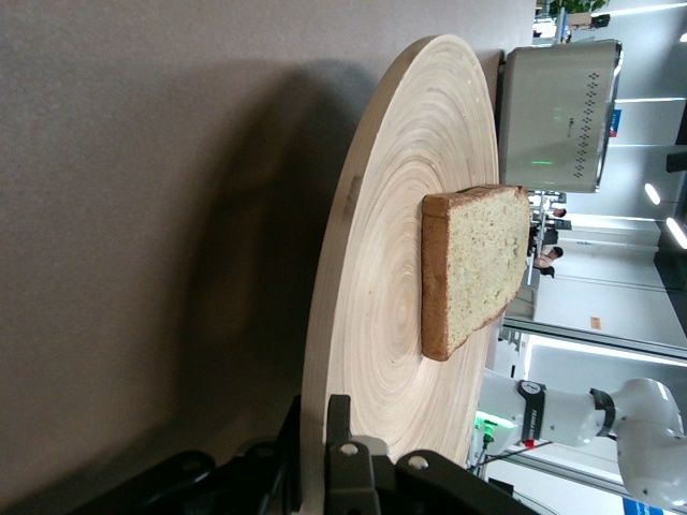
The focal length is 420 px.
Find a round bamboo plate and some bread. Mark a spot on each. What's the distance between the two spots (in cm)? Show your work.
Round bamboo plate: pixel (425, 136), depth ≈ 22.6 cm
Bread: pixel (476, 227), depth ≈ 28.6 cm
Offset in the image plane ≈ 6.4 cm
Depth offset = 28.6 − 22.6 = 6.0 cm
Total distance = √(offset in the image plane² + depth offset²) = √(6.4² + 6.0²) = 8.8 cm
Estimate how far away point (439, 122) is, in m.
0.233
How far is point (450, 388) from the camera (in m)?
0.327
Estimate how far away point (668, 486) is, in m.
0.700
